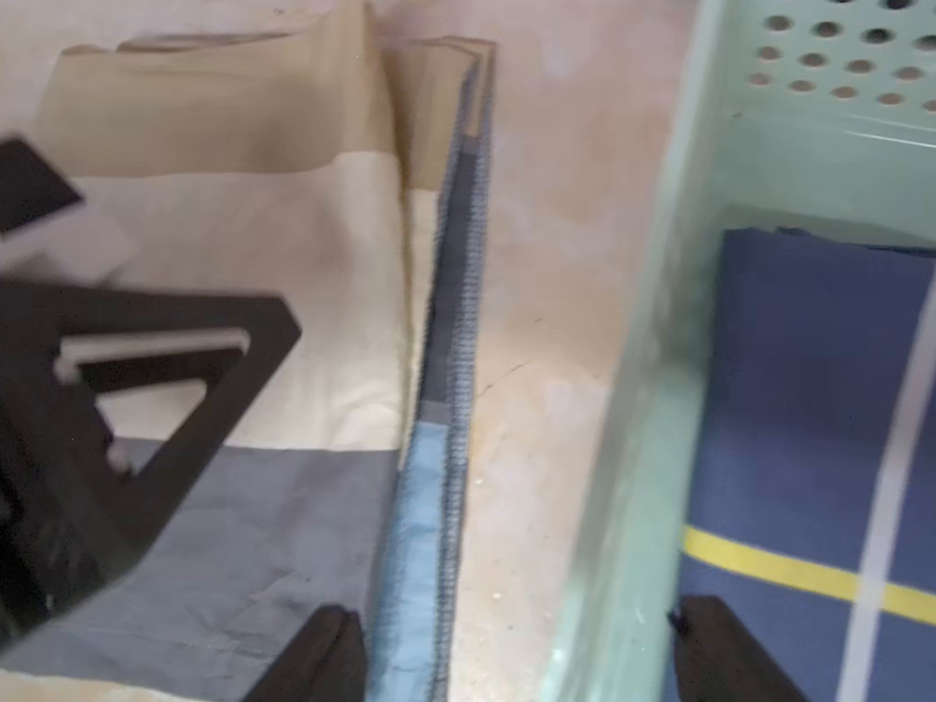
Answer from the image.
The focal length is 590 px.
[request] Horizontal and vertical move so the jaws point at the pale mint-green basket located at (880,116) in millimetres?
[reply] right: 140, then up: 53
[request] Could you estimate how far the pale mint-green basket is from the camera in millimetres? Just the number.
[reply] 221
